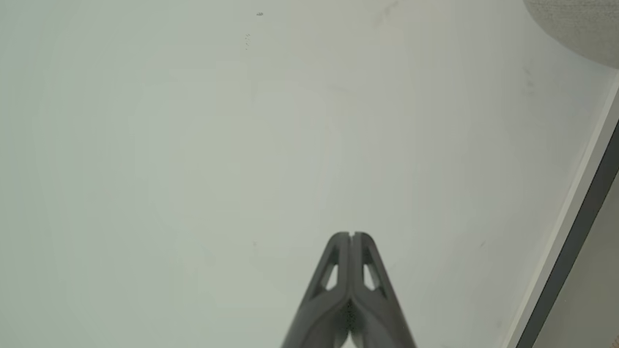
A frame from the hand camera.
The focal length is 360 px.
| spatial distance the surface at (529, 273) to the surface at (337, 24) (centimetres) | 55.6 |
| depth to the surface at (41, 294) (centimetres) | 70.4 |
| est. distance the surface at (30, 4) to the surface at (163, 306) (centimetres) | 51.5 |
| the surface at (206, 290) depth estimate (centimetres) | 67.9 |
